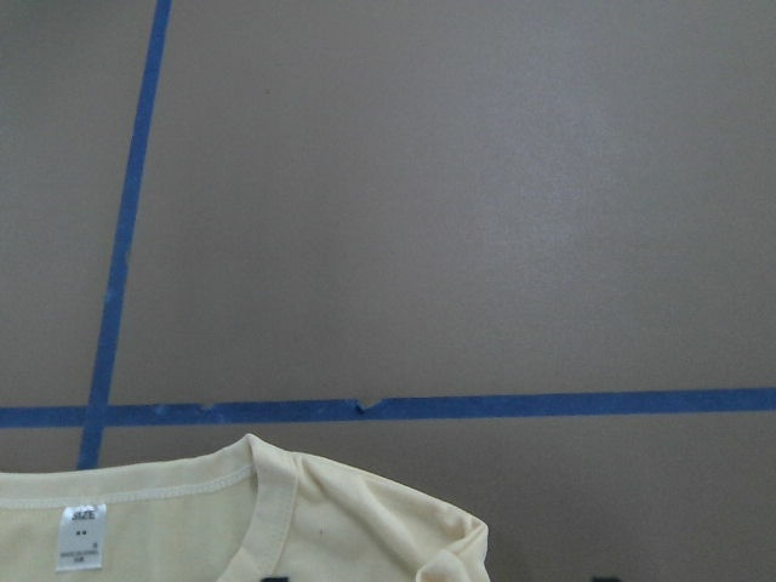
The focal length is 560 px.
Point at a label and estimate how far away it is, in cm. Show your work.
Pixel: (81, 524)
Edges: (58, 536), (103, 540)
Apparent span = √((103 − 58)² + (540 − 536)²) = 45 px
Physical span ≈ 2.0 cm
Distance = focal length × physical span / apparent span = 560 × 2.0 / 45 = 24.9 cm
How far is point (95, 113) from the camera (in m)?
0.336
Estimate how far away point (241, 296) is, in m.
0.284
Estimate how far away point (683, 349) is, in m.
0.256
